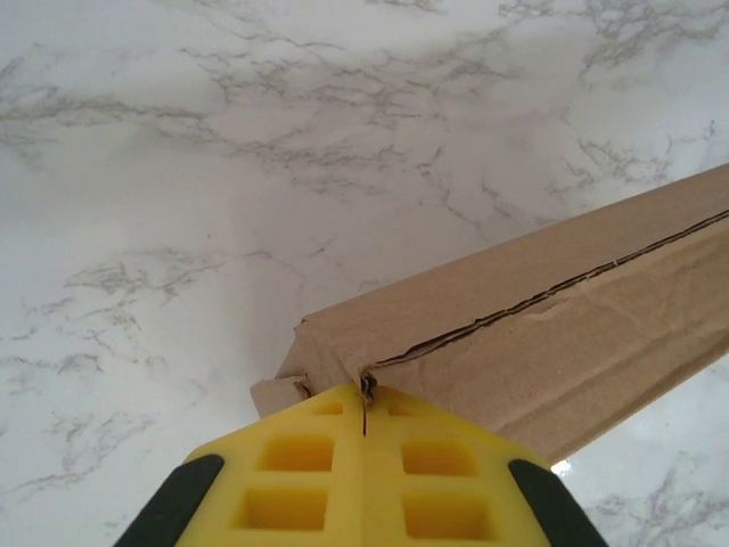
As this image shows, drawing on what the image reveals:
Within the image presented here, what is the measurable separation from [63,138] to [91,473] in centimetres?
22.1

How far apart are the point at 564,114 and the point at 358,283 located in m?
0.234

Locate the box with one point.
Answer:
(547, 331)

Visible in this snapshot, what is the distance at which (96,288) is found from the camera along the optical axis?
29.1 centimetres

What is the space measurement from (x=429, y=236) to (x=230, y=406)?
7.35 inches

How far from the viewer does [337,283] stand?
12.67 inches

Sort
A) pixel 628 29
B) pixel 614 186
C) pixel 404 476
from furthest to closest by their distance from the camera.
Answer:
pixel 628 29, pixel 614 186, pixel 404 476

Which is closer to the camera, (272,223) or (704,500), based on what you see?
(272,223)

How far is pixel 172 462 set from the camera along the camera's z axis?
0.284m

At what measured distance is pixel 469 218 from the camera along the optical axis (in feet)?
1.145

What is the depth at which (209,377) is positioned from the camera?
0.972 ft

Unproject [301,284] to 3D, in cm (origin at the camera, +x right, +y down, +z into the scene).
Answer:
(-4.4, 0.9, 31.7)

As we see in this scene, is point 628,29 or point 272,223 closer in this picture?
point 272,223

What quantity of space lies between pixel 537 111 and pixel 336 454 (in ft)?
1.252

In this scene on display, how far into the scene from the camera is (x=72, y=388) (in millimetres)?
280

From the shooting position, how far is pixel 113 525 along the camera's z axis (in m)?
0.272

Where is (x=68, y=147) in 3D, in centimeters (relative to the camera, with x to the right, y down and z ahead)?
(-20.1, -8.5, 30.2)

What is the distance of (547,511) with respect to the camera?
0.053 metres
